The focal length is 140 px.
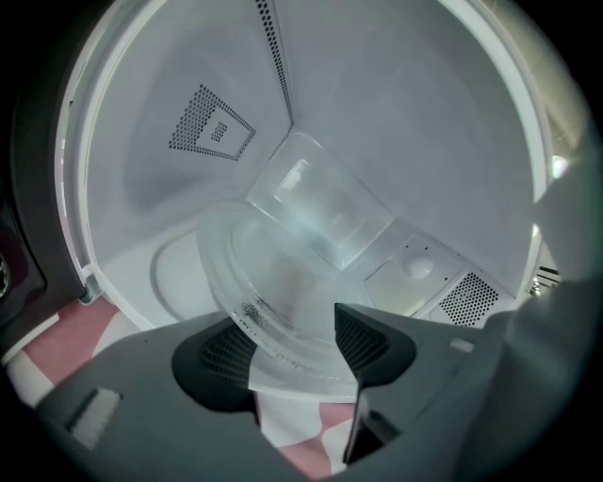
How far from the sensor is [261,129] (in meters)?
0.168

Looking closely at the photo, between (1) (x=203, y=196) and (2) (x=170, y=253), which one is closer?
(2) (x=170, y=253)

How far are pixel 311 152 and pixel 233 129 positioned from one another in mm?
153

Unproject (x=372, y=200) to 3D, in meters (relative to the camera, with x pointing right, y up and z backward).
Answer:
(0.148, 0.080, -0.265)

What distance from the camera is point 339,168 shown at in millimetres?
249

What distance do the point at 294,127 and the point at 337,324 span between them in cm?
28.5

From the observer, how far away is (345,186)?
263 millimetres

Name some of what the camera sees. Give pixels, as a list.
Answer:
- clear glass turntable plate (284, 274)

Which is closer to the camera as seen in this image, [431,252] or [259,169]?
[431,252]

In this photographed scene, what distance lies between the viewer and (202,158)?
12.2 centimetres

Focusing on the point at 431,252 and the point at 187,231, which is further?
the point at 431,252

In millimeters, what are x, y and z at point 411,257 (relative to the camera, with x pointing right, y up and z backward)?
(181, -28, -195)

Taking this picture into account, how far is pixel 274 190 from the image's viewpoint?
0.912 ft

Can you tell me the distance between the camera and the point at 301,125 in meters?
0.204

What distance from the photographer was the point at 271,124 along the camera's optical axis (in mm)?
170

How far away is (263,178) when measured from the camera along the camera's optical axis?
0.854 ft

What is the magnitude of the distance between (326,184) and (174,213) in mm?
248

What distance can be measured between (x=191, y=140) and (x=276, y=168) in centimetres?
17.7
